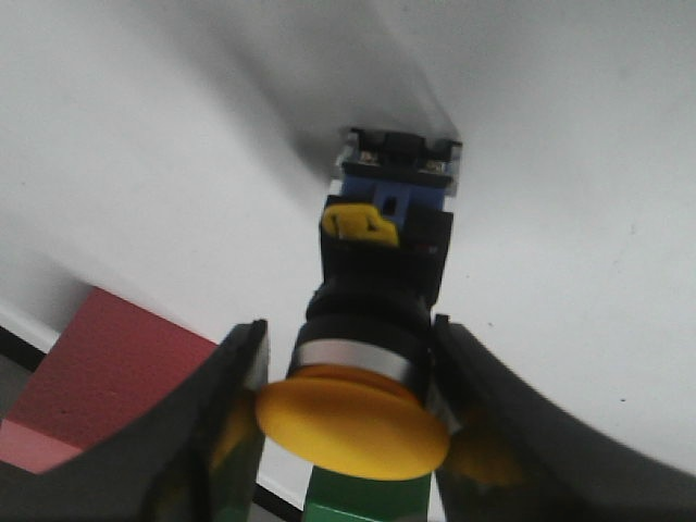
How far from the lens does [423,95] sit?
4.93 inches

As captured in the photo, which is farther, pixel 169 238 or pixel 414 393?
pixel 169 238

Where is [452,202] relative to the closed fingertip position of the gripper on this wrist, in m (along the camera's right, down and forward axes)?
(0.029, -0.043, 0.029)

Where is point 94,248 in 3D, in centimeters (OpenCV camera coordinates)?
(-9.4, 0.4, 19.9)

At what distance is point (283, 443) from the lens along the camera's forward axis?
10.2 centimetres

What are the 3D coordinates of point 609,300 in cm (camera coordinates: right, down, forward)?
(7.7, 1.8, 16.0)

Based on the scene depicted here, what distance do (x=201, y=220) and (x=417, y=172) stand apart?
3.31 inches

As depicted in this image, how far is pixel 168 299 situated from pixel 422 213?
0.445 ft

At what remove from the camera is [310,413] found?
9.5 cm

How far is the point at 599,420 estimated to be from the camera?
206 mm

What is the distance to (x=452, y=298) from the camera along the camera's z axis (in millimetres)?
175

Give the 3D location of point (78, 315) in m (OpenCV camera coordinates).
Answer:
(-0.105, 0.030, 0.210)

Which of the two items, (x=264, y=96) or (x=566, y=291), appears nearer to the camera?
(x=264, y=96)

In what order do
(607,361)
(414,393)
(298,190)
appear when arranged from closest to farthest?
(414,393) < (298,190) < (607,361)

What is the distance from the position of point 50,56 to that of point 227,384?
0.106 metres

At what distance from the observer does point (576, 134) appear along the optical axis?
12.4cm

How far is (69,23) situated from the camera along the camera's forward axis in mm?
133

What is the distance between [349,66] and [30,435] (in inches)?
6.42

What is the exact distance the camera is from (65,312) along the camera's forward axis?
0.240m

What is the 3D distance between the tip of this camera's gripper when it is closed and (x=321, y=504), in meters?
0.118

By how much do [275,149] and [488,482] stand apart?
10.0 centimetres

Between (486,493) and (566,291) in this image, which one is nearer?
(486,493)

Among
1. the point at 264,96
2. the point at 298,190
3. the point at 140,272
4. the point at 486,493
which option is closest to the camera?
the point at 486,493

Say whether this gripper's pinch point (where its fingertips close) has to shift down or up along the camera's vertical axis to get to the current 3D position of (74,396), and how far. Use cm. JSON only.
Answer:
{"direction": "down", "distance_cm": 2.4}

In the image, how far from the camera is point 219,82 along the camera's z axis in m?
0.135

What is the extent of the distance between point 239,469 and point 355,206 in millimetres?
53

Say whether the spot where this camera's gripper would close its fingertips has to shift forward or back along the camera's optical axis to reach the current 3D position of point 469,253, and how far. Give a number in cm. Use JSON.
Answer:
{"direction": "forward", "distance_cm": 4.3}
